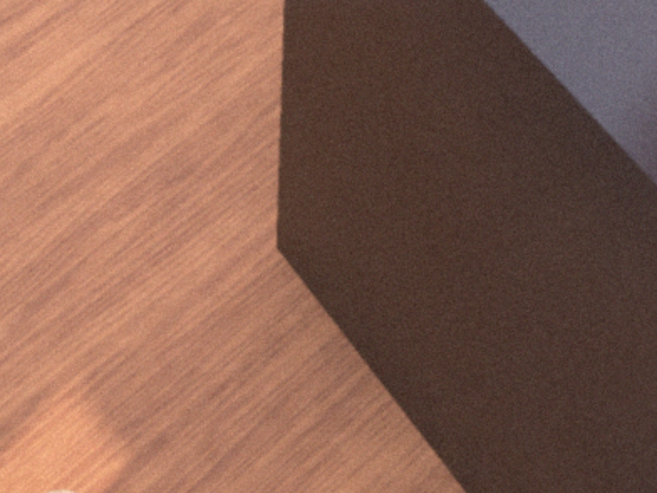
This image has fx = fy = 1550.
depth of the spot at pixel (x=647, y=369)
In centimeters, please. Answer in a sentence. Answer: The camera is 50.8 cm from the spot at pixel (x=647, y=369).
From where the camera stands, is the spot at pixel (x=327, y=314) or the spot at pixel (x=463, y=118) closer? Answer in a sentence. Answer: The closer one is the spot at pixel (x=463, y=118).
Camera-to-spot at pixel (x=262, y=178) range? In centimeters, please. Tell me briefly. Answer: 80.4 cm from the camera.
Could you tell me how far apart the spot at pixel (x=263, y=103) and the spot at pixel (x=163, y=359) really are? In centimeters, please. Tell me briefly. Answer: About 15.9 cm, straight-line.
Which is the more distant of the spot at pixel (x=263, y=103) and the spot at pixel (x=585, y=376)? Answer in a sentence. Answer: It would be the spot at pixel (x=263, y=103).
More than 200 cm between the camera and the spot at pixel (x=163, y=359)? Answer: no
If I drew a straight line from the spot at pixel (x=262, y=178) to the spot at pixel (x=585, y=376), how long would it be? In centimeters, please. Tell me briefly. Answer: Straight line: 29.4 cm.
